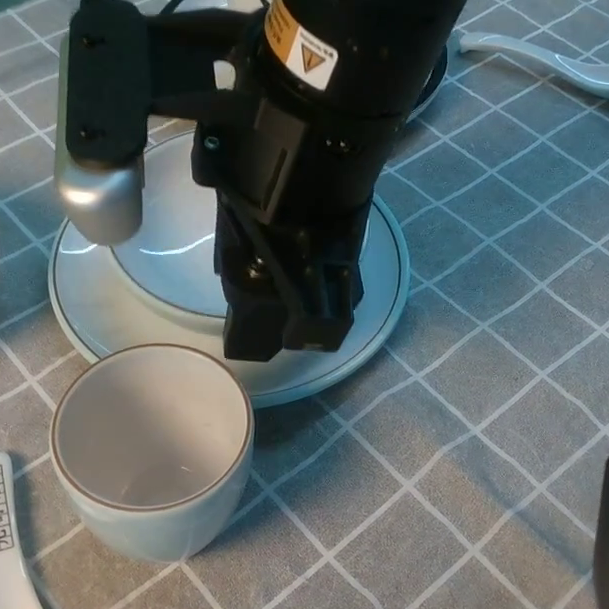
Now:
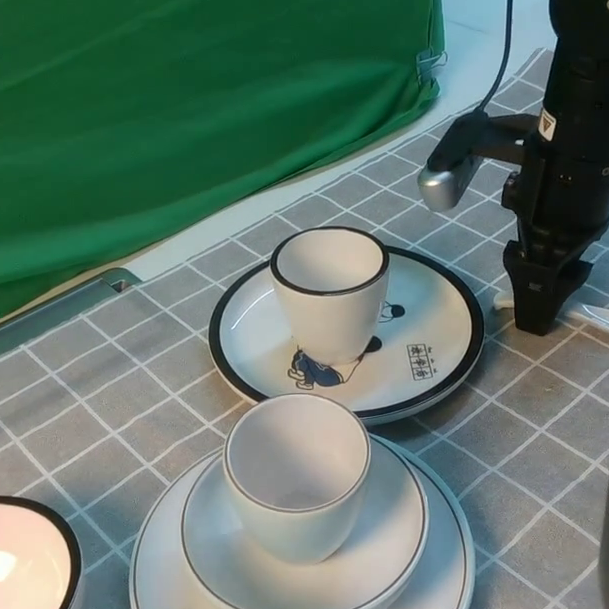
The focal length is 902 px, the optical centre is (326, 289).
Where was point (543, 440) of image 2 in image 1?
[492, 181]
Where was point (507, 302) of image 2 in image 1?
[474, 45]
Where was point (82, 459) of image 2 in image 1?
[3, 154]
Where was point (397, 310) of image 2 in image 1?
hidden
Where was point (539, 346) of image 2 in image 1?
[501, 92]
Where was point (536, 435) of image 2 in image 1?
[486, 176]
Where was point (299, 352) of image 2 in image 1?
hidden
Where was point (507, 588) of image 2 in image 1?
[438, 311]
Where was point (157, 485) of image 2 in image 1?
hidden
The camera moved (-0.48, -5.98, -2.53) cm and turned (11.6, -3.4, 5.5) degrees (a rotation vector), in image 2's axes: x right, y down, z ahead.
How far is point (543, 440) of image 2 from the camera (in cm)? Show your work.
Match in image 1: (492, 181)
Lens distortion: small
With the camera's turn undone = (492, 181) rotated by (-11.6, 3.4, -5.5) degrees = (545, 346)
Disparity in y = 346 - 440 = -94 px
Pixels from centre = 346 - 289 = 57 px
Depth = (focal length × move down - pixels from centre × move ahead) / disparity = (902 × (-5.98) - 57 × (-2.53)) / (-94) = (-5393.96 - (-144.21)) / (-94) = -5249.75 / (-94) = 55.8 cm
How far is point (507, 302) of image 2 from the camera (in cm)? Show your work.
Match in image 1: (474, 45)
Lens distortion: small
With the camera's turn undone = (474, 45) rotated by (-11.6, 3.4, -5.5) degrees = (509, 216)
Disparity in y = 216 - 302 = -86 px
Pixels from centre = 216 - 289 = -73 px
Depth = (focal length × move down - pixels from centre × move ahead) / disparity = (902 × (-5.98) - (-73) × (-2.53)) / (-86) = (-5393.96 - 184.69) / (-86) = -5578.65 / (-86) = 64.9 cm
